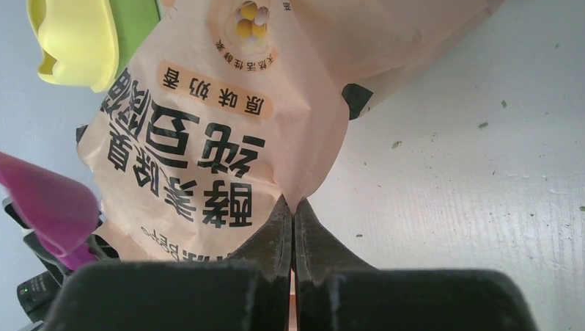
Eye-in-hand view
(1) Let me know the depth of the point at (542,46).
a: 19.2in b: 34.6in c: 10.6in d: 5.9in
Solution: d: 5.9in
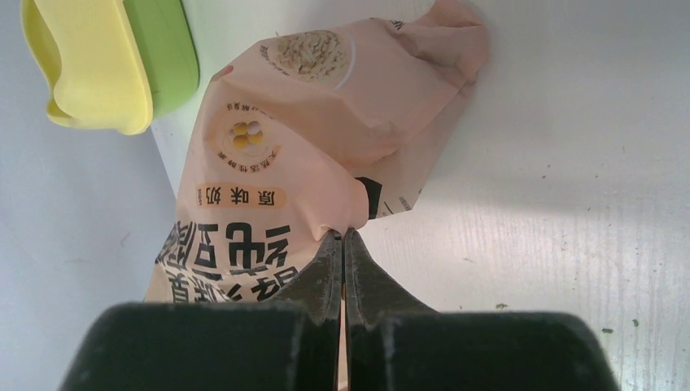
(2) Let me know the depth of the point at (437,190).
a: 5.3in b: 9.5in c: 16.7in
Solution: b: 9.5in
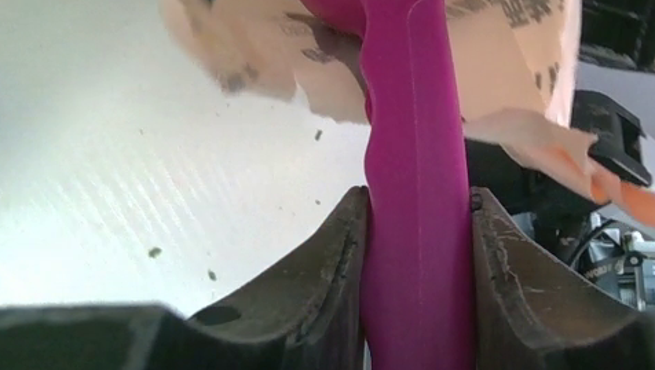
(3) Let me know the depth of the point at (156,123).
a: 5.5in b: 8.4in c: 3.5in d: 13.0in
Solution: b: 8.4in
